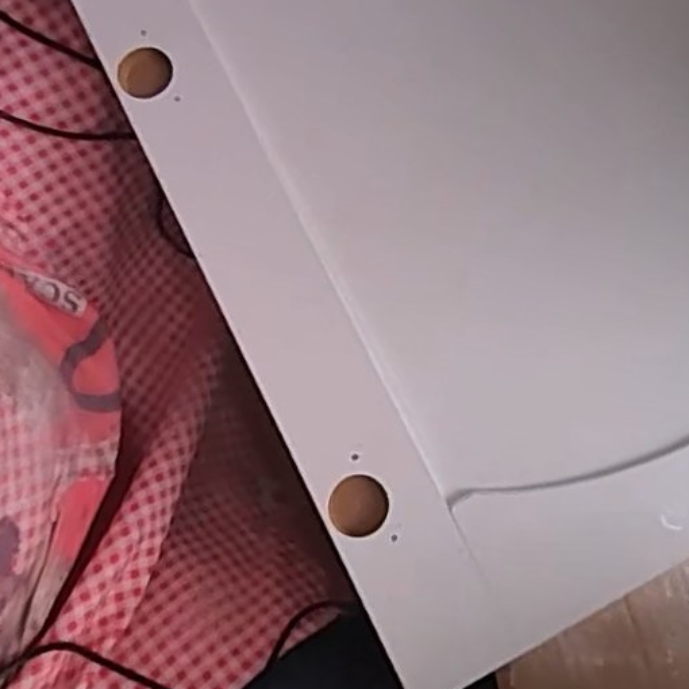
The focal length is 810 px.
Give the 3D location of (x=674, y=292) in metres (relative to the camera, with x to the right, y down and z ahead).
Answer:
(0.158, -0.025, 0.368)

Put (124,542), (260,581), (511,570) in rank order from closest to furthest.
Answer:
(511,570) < (124,542) < (260,581)

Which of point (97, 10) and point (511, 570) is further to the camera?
point (97, 10)

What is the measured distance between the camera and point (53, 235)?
0.494m

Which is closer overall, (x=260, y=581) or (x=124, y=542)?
(x=124, y=542)

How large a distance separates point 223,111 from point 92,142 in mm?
116

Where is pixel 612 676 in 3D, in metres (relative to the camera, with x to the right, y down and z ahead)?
(0.117, 0.141, 0.353)

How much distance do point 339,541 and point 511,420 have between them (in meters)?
0.091

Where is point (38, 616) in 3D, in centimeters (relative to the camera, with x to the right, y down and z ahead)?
(-14.3, 12.8, 43.1)

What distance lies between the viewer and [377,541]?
0.360m

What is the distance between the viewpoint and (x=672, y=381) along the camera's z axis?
35.9 cm

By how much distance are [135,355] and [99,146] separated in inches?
6.03

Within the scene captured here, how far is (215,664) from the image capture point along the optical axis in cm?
45.1

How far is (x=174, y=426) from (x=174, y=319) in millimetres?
110

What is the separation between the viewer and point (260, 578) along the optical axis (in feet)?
1.634

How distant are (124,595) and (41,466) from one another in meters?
0.093

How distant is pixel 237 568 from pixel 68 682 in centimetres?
10.1

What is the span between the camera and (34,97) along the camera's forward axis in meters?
0.452

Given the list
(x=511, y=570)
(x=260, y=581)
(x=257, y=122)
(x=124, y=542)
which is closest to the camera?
(x=511, y=570)

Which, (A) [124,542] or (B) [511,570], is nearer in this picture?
(B) [511,570]

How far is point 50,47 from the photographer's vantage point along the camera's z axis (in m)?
0.448

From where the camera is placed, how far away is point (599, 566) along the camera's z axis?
1.133ft

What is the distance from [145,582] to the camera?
468 mm
